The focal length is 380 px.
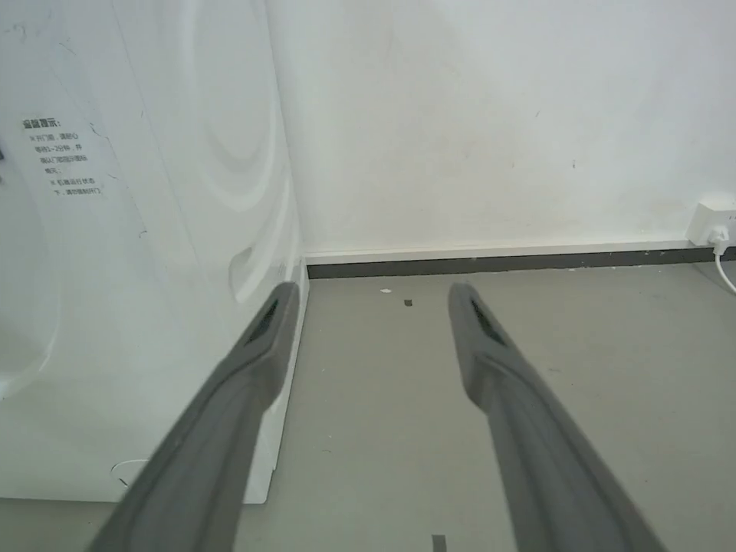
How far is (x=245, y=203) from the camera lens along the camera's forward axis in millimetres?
455

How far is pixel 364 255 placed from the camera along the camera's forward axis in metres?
0.857

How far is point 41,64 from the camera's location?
7.36 inches

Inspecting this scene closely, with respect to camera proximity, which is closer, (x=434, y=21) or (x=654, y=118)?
(x=434, y=21)

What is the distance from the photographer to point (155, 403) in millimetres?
353

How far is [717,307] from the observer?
0.758 meters

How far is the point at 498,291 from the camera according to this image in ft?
2.749

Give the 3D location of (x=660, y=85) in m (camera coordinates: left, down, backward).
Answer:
(-0.531, -0.346, -0.665)

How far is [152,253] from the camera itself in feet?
0.840

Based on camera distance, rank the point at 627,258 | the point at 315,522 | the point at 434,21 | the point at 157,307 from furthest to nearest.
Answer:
the point at 627,258, the point at 434,21, the point at 315,522, the point at 157,307

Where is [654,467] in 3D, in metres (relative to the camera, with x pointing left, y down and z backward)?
(-0.401, 0.268, -0.518)

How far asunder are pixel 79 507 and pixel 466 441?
1.815 feet

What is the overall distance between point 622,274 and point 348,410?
69.5 centimetres

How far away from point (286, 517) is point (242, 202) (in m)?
0.410

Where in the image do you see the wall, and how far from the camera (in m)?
[530,115], 0.693 m

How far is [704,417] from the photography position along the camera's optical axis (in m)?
0.571

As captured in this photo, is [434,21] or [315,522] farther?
[434,21]

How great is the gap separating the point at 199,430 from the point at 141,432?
0.399m
